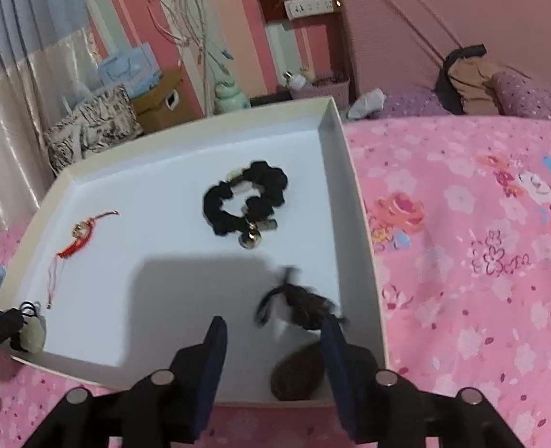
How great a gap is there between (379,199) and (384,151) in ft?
0.186

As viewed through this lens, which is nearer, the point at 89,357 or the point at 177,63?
the point at 89,357

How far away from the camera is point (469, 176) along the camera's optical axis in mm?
191

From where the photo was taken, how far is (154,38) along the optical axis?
784mm

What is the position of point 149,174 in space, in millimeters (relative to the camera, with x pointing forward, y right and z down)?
(293, -134, -55)

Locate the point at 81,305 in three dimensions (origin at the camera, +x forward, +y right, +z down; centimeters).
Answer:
(20.0, -16.2, 6.5)

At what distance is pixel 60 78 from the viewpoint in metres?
0.646

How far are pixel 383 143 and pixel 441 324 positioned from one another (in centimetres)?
16.3

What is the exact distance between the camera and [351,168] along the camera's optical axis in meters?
0.183

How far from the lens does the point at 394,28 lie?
2.233 ft

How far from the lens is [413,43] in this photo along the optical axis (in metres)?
0.706

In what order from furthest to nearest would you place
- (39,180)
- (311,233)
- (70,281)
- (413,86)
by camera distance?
(413,86)
(39,180)
(70,281)
(311,233)

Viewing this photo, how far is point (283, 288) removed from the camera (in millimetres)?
172

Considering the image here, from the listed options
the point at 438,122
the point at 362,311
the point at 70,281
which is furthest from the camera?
the point at 438,122

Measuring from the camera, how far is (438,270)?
0.508 ft

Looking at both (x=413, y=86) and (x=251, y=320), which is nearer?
(x=251, y=320)

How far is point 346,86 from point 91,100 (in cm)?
72.6

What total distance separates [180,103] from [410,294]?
93.0cm

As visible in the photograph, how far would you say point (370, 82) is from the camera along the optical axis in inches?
31.34

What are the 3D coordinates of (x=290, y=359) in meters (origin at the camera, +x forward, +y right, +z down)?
(0.143, 0.008, 0.070)

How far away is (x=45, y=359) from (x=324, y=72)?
1.053 m

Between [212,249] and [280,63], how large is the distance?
0.893m

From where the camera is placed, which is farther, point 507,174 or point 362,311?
point 507,174
